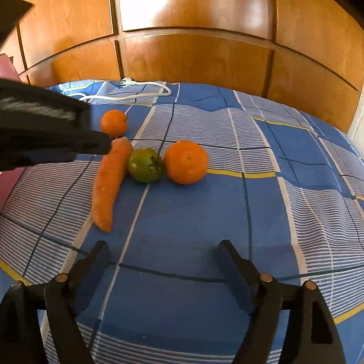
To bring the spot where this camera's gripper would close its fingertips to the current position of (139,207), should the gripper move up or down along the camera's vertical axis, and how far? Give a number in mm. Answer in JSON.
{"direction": "up", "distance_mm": 26}

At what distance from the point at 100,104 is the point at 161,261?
29.8cm

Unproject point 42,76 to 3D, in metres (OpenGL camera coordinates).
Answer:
(-0.446, 0.375, -0.350)

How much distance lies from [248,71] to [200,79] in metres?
0.131

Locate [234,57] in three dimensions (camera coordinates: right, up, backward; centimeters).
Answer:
(13.9, 30.9, -33.2)

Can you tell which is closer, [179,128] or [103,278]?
[103,278]

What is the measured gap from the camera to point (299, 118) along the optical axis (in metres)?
0.303

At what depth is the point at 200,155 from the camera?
0.482ft

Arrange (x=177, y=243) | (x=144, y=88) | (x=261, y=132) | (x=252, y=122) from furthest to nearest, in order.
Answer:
(x=144, y=88), (x=252, y=122), (x=261, y=132), (x=177, y=243)

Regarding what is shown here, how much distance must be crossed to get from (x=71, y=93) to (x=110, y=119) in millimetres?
356

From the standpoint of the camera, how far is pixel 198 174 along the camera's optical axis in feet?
0.480

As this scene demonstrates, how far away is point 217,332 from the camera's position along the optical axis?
0.071 metres

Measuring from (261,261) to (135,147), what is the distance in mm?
175

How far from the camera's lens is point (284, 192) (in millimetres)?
153

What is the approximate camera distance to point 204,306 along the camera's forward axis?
8.4 cm

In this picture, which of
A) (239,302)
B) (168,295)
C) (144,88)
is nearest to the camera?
(239,302)

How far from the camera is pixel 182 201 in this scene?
144 mm

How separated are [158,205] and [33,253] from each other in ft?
0.392

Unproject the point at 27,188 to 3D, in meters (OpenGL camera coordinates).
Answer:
(-0.184, -0.003, -0.145)

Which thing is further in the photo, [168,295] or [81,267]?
[168,295]

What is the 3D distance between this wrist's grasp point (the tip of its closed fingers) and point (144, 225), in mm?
20

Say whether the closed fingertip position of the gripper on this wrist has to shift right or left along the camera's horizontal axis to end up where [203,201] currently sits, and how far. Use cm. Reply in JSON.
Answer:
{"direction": "right", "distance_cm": 3.1}

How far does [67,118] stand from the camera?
0.050 metres

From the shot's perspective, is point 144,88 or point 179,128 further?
point 144,88

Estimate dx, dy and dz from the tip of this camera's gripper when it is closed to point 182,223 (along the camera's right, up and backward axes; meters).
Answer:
(0.014, 0.015, -0.003)

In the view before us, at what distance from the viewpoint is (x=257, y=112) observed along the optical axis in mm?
293

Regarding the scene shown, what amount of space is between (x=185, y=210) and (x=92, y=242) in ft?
0.256
